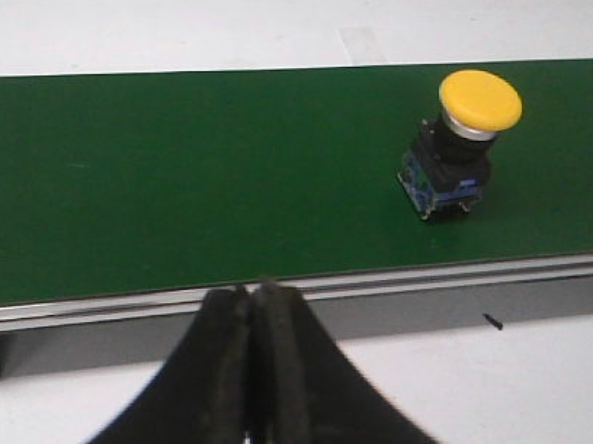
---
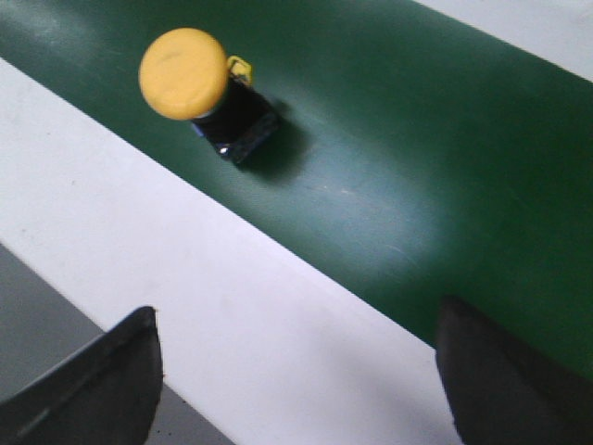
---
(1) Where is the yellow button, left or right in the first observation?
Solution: right
